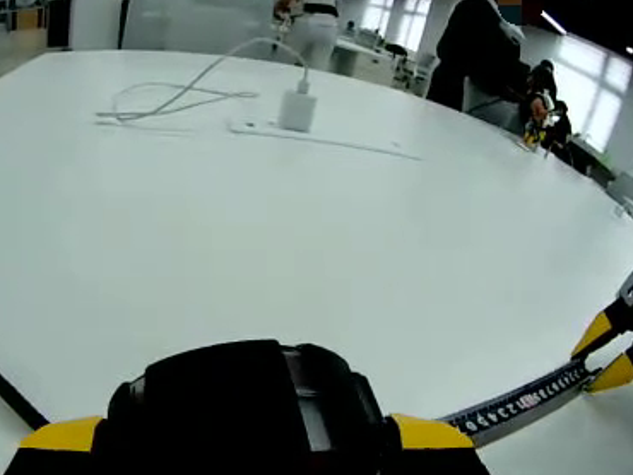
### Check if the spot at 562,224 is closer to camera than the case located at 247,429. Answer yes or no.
No

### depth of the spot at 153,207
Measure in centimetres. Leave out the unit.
25.7

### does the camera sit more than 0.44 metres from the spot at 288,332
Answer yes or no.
No

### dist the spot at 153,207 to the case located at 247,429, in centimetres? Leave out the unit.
22.6

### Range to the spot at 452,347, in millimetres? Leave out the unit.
230

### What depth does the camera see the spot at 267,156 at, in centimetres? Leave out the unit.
38.8

